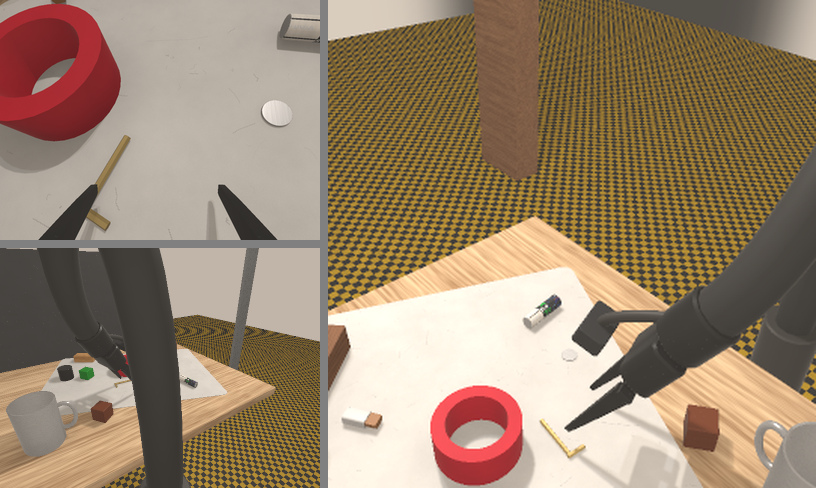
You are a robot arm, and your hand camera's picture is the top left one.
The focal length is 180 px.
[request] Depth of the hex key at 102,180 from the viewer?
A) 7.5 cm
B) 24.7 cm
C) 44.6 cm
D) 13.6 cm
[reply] D
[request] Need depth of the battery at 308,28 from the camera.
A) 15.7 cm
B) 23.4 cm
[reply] A
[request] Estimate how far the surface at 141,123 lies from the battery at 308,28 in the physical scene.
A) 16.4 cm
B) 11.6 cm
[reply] A
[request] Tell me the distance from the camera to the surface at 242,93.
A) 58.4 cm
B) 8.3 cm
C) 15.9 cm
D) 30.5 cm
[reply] C
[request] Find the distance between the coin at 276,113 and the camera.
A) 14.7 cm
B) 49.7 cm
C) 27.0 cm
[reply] A
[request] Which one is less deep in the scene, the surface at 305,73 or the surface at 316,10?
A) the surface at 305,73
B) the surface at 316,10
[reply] A
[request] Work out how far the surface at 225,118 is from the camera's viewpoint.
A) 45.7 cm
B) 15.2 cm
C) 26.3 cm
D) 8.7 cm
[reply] B
